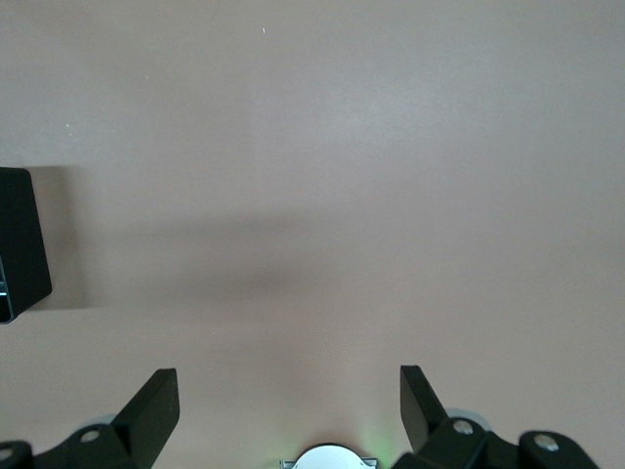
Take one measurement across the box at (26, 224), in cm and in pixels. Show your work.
Actual size ≈ 22.6 cm
Edge pixels: (26, 170), (26, 310)
Size in the image = 310 - 170 = 140 px
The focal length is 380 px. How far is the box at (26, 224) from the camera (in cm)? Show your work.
Distance = focal length × actual size / size in the image = 380 × 22.6 / 140 = 61.3 cm
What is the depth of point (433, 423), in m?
0.114
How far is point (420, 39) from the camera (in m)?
0.575
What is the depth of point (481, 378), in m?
0.693
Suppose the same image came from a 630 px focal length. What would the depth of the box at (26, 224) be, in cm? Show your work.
Distance = focal length × actual size / size in the image = 630 × 22.6 / 140 = 101.7 cm
